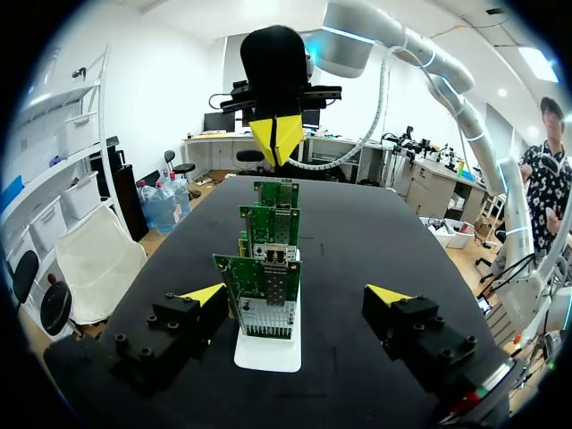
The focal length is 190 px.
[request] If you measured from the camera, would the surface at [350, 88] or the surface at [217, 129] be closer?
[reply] The surface at [350, 88]
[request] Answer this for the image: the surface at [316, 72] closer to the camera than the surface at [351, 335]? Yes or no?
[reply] No
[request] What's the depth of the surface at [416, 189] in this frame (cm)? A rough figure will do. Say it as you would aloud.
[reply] One hundred seventy-seven centimetres
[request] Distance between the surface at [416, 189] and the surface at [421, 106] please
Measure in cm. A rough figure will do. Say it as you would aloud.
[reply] One hundred sixty-nine centimetres
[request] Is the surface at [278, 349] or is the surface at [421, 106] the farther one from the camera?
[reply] The surface at [421, 106]
